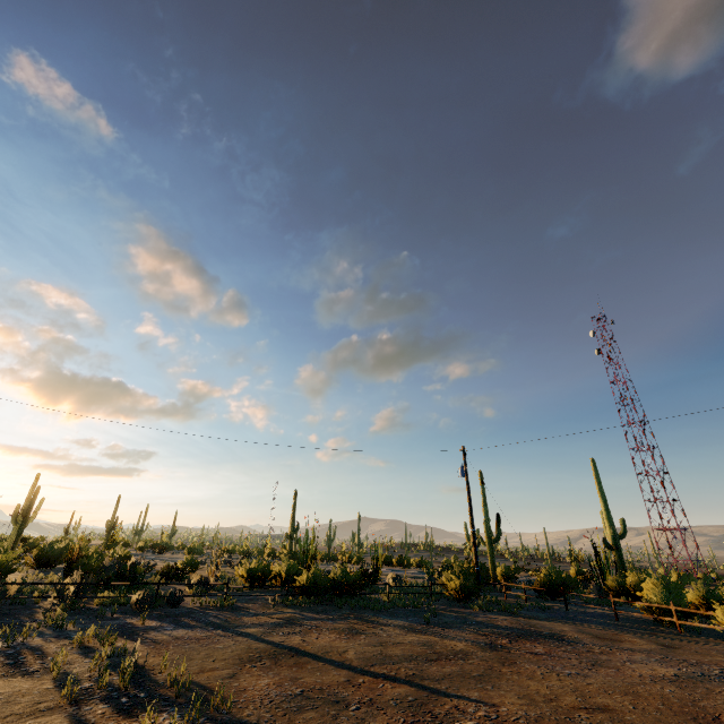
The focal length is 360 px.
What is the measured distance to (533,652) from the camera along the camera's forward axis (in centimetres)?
987

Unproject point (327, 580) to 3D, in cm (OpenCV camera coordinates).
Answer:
(-170, 1078, 1783)

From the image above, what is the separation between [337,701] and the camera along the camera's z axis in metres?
6.20

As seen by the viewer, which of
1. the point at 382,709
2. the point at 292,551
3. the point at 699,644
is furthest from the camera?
the point at 292,551

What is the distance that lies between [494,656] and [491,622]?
19.4 feet

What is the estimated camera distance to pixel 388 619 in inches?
543

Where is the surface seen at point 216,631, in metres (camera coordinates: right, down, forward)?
(-4.33, 8.04, 10.79)

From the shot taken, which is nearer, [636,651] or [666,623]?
[636,651]

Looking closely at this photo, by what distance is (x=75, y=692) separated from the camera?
230 inches

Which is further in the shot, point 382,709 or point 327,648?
point 327,648

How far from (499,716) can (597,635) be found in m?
10.6

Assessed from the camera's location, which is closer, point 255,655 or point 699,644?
point 255,655

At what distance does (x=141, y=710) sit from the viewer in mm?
5652

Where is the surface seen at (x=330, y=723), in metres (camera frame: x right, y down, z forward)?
(-0.46, 5.37, 5.38)

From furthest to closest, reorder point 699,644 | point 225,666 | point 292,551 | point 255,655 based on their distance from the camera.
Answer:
point 292,551 > point 699,644 > point 255,655 > point 225,666

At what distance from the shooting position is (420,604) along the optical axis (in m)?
17.7

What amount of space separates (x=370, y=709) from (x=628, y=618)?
17.9 metres

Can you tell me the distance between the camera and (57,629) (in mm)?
10375

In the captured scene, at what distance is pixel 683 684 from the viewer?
7301 mm

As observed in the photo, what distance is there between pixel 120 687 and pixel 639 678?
10285 mm

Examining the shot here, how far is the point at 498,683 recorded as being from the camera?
7.34m

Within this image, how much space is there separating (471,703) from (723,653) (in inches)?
427

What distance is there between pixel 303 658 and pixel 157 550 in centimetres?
7099
